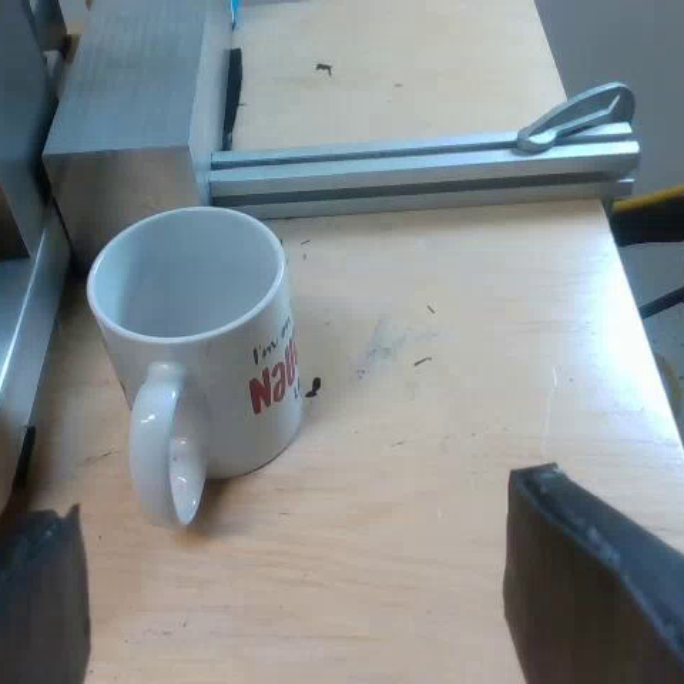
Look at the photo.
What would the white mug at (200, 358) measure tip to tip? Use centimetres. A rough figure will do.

~12 cm

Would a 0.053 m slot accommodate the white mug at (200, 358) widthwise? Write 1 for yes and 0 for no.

0

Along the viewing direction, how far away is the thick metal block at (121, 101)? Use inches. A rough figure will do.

~19 in

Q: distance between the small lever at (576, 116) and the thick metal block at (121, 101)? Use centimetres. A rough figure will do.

~25 cm

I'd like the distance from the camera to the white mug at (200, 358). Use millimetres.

~333 mm

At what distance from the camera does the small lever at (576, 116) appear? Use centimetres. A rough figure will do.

~48 cm

